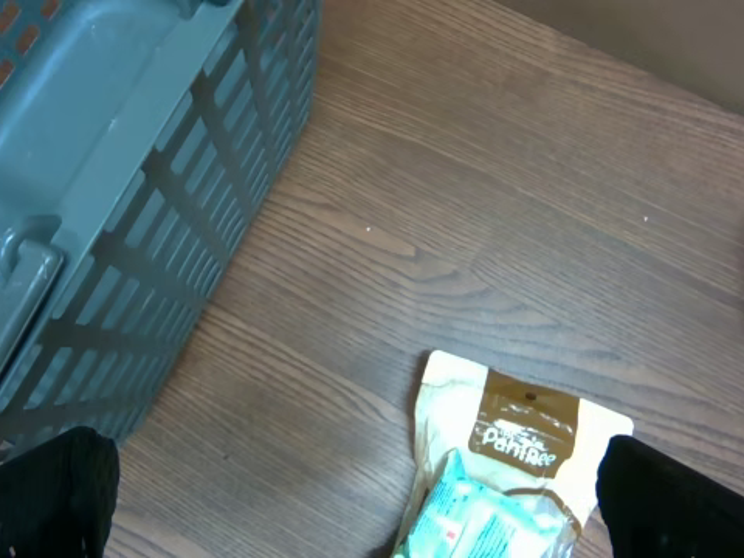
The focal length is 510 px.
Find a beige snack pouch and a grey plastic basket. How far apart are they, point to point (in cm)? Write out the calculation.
Beige snack pouch: at (513, 436), depth ≈ 35.5 cm
Grey plastic basket: at (79, 126), depth ≈ 42.7 cm
Difference across the image ≈ 42.3 cm
Depth difference = 42.7 − 35.5 = 7.2 cm
Total distance = √(difference across the image² + depth difference²) = √(42.3² + 7.2²) = 42.9 cm
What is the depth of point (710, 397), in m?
0.40
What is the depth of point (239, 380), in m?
0.40
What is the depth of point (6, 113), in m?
0.42
